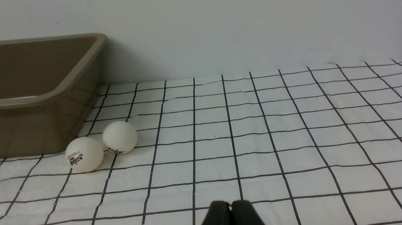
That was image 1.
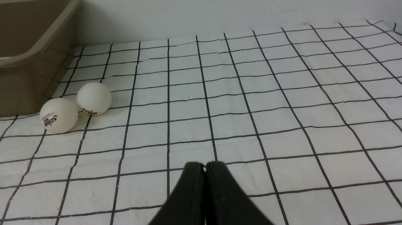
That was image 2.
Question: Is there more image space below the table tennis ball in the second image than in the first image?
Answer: yes

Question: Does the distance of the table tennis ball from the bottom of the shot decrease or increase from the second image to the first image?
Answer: decrease

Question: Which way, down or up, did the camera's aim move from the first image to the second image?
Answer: down

